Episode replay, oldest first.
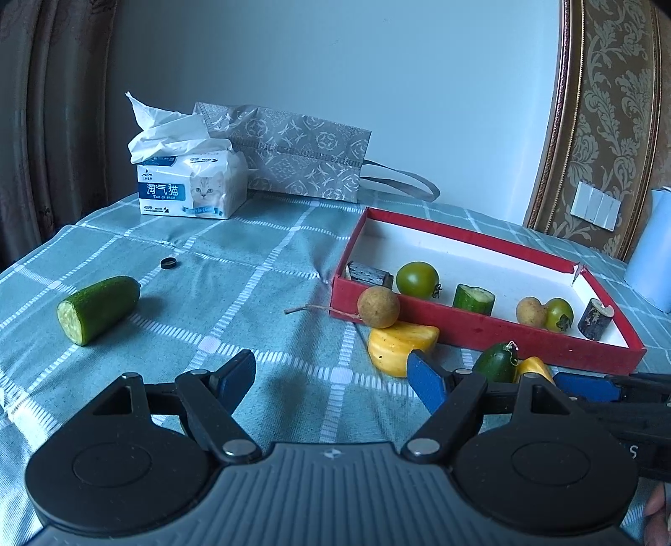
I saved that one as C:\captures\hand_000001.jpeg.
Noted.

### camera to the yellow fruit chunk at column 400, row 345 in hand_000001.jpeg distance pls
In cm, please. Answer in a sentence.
I'd say 18.3 cm.

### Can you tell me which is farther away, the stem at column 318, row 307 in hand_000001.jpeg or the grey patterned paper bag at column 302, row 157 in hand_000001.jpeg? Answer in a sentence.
It's the grey patterned paper bag.

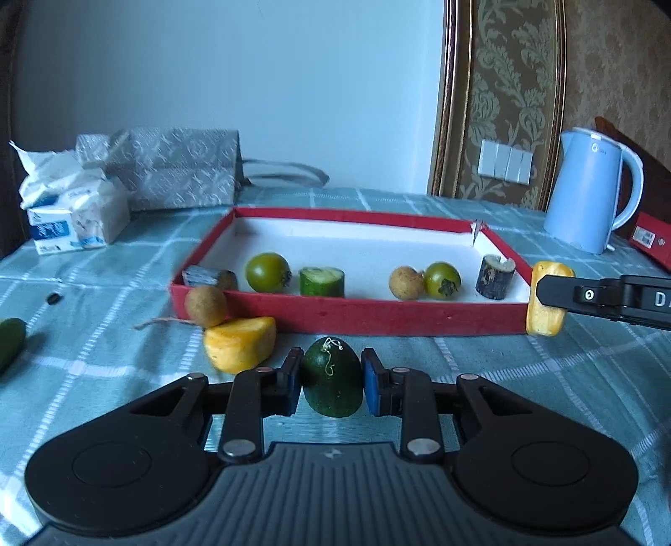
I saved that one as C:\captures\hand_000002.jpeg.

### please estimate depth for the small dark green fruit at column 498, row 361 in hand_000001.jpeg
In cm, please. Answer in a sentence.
It's about 16.4 cm away.

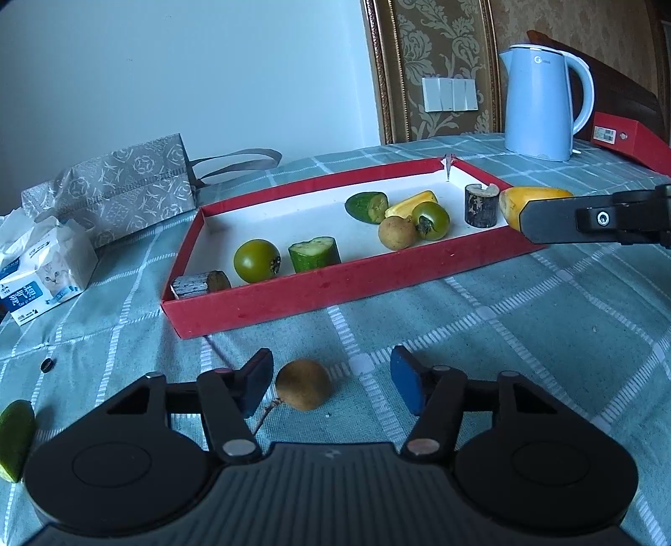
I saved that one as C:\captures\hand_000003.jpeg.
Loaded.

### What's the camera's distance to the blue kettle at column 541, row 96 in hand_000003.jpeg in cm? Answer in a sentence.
I'd estimate 41.1 cm.

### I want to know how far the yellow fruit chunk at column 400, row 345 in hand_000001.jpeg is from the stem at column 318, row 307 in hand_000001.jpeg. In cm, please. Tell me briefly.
~7.5 cm

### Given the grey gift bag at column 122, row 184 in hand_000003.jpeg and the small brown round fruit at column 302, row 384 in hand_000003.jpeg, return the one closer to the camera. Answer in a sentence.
It's the small brown round fruit.

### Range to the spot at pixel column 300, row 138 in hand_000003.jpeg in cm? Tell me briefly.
69.5 cm.

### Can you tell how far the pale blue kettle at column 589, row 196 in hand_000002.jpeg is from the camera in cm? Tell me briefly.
Approximately 42.2 cm.

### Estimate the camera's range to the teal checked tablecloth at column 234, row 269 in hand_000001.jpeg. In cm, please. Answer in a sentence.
It's roughly 26.9 cm from the lens.

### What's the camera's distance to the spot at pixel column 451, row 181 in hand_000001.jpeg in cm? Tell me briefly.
Roughly 71.2 cm.

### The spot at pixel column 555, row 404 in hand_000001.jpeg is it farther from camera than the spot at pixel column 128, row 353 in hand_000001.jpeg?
No

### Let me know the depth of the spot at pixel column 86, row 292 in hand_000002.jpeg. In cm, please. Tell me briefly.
Looks like 23.1 cm.

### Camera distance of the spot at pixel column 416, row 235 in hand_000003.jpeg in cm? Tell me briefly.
Close to 24.7 cm.

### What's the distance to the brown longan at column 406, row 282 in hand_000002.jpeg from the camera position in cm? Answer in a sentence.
It's about 25.2 cm away.

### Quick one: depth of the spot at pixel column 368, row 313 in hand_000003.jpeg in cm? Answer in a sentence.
It's 20.1 cm away.

